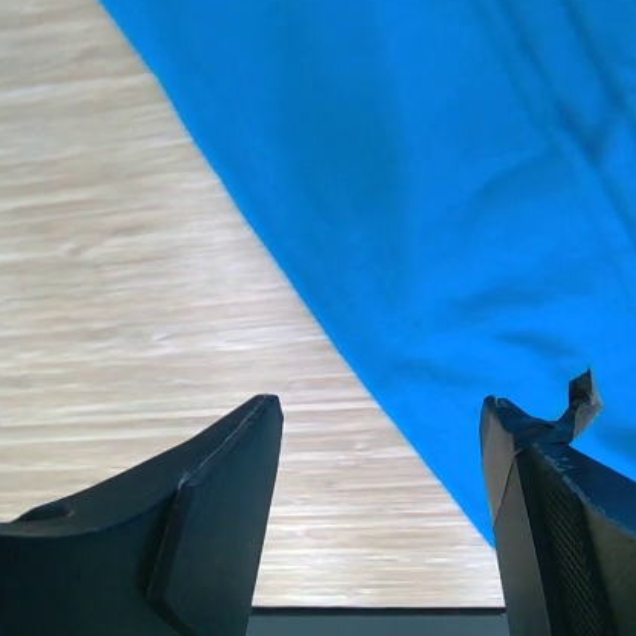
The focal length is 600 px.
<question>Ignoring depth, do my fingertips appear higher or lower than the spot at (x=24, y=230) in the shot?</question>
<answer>lower</answer>
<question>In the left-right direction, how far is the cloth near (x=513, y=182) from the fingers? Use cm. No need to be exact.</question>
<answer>right by 5 cm</answer>
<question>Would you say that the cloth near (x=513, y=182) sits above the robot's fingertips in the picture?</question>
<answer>yes</answer>
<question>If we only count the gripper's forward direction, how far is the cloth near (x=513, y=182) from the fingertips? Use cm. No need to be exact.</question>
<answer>11 cm</answer>
